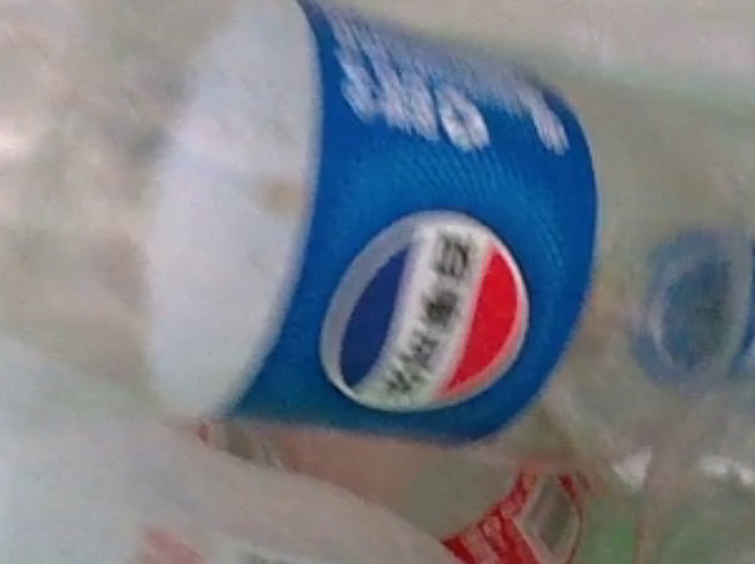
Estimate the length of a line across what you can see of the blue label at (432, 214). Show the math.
Real span ≈ 4.9 cm
Opposite edges: (398, 433), (458, 54)
Apparent span = √((458 - 398)² + (433 - 54)²) = 384 px
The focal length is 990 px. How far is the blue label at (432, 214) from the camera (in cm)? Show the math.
Depth = focal length · real span / apparent span = 990 · 4.9 / 384 = 12.6 cm
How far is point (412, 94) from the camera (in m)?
0.115
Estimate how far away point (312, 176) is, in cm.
10.6
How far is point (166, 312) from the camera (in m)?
0.106
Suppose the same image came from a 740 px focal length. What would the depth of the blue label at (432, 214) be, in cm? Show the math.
Depth = focal length · real span / apparent span = 740 · 4.9 / 384 = 9.4 cm
